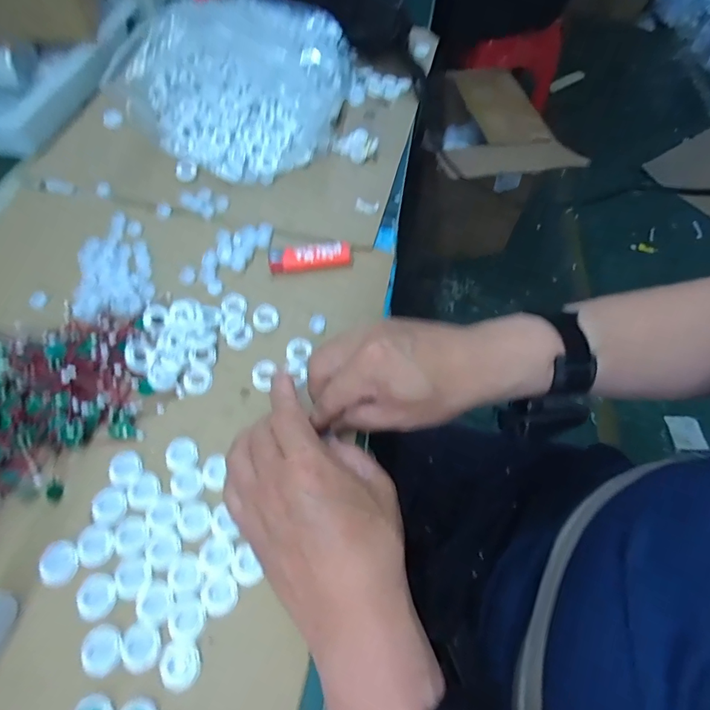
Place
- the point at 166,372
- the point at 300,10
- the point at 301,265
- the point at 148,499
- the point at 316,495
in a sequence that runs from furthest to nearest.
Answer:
the point at 300,10, the point at 301,265, the point at 166,372, the point at 148,499, the point at 316,495

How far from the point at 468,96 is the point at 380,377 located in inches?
45.04

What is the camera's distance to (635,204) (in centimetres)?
161.6

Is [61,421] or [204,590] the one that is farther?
[61,421]

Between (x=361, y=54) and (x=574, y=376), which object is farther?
(x=361, y=54)

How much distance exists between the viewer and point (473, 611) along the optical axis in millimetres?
385

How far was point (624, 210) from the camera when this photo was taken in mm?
1603

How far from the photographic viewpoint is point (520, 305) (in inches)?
55.04

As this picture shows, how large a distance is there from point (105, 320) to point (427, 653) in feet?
1.150

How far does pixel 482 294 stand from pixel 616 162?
87.6cm

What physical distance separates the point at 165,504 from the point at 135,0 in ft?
2.277

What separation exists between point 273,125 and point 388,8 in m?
0.278

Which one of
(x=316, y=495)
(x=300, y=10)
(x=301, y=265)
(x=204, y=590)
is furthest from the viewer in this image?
(x=300, y=10)

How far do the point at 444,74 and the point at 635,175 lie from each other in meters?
0.934

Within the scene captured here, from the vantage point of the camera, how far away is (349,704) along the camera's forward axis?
232 mm

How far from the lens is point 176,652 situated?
0.882 feet

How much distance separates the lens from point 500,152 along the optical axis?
1.055m

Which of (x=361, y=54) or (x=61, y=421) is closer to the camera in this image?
(x=61, y=421)

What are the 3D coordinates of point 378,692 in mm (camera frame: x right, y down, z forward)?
(12, 177, 226)

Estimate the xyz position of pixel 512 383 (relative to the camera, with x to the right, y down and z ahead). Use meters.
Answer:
(0.110, 0.020, 0.302)

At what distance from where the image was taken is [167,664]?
265mm

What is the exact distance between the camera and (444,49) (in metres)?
1.314

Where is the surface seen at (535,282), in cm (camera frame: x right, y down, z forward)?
(58.8, -23.7, 141.3)
